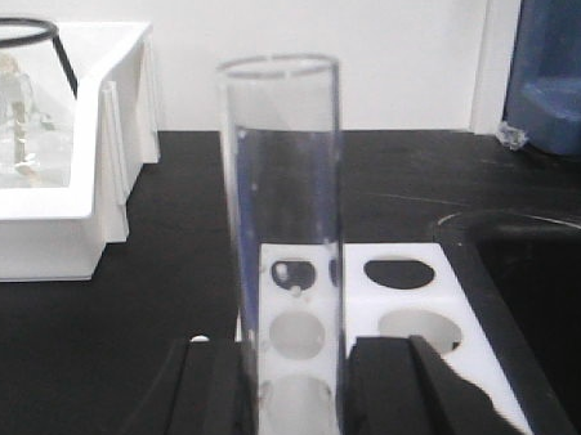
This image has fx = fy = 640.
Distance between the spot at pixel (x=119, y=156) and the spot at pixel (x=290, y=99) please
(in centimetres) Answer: They're about 32.4 cm apart.
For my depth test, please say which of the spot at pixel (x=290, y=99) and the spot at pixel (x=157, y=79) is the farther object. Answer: I think the spot at pixel (x=157, y=79).
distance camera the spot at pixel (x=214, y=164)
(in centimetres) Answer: Estimated at 54.2 cm.
